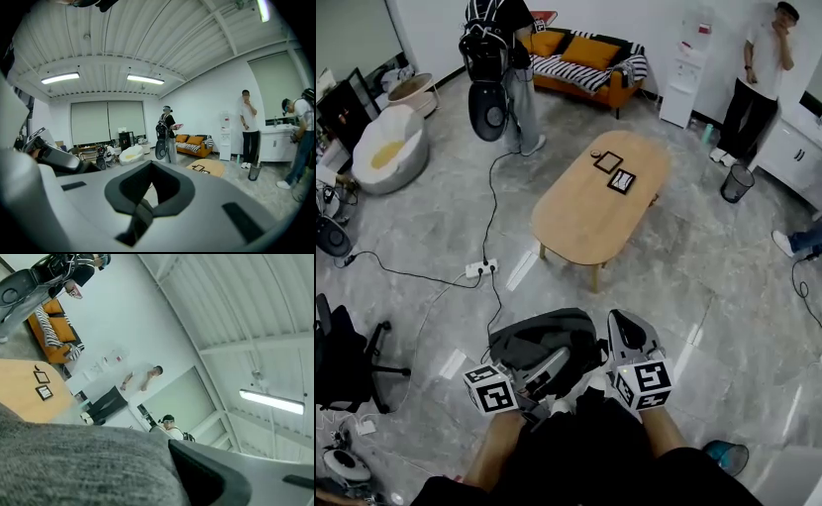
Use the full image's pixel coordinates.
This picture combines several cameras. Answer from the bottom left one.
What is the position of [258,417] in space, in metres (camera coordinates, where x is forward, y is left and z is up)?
(2.356, -2.193, -0.808)

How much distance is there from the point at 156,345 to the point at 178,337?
1.682 ft

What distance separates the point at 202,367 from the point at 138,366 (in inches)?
58.48

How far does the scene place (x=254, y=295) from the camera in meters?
1.16

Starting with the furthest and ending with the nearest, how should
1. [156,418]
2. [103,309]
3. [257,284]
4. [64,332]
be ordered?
[156,418]
[103,309]
[64,332]
[257,284]

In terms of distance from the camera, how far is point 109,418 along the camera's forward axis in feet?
7.26

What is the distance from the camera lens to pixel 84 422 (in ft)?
6.17

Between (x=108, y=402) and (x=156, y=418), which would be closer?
(x=108, y=402)

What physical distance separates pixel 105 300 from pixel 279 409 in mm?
3755

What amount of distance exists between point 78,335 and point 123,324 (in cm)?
87.5

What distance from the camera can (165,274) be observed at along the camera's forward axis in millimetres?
2160

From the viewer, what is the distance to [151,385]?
2.65 meters

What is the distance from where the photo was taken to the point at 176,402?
9.934ft

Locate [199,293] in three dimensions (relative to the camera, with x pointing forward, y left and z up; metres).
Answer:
(1.887, -0.707, 1.445)

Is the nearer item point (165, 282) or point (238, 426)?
point (165, 282)

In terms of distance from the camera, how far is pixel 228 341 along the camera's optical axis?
2.01 meters

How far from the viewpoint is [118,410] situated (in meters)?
2.28

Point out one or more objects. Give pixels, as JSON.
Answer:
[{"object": "table", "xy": [8, 383]}]
